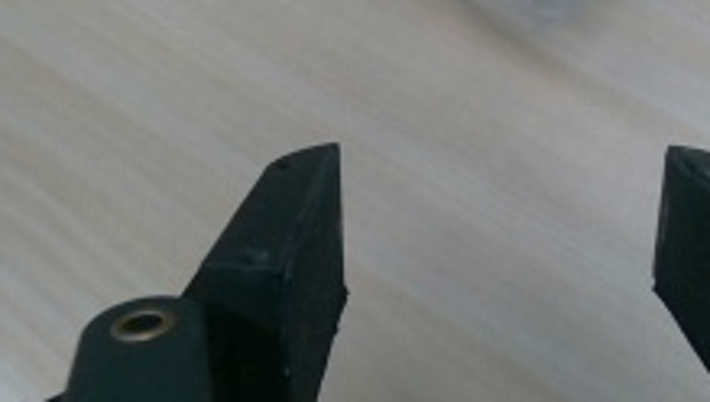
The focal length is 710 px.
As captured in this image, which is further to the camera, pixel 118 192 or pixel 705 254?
pixel 118 192

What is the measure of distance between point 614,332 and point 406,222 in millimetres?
59

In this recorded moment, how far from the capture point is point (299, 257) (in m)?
0.08

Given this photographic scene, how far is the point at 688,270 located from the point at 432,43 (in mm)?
129

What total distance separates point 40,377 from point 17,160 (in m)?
0.06

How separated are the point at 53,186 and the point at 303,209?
0.14 m

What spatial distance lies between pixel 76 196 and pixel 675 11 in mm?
179

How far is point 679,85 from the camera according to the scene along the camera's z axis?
18.9 cm

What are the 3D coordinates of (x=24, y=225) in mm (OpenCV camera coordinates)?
(-86, 6, 197)

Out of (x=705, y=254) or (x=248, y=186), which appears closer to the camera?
(x=705, y=254)

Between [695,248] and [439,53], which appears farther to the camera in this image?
[439,53]

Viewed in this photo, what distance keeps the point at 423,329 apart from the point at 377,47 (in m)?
0.08

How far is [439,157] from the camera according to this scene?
19.0 cm

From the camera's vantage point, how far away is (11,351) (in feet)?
0.61

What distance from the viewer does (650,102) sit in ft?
0.62

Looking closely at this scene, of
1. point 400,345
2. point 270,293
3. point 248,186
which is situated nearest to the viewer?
point 270,293

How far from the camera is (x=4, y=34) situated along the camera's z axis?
0.728 ft

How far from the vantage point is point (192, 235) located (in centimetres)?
19.0

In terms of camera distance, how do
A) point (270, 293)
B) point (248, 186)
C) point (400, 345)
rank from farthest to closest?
point (248, 186)
point (400, 345)
point (270, 293)

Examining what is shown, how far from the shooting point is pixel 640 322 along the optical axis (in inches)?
6.59

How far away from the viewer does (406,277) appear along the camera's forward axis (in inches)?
7.05

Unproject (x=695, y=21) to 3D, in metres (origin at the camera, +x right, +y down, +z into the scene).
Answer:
(0.101, -0.053, 0.197)

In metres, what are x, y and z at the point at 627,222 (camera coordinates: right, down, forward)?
(0.071, 0.006, 0.177)
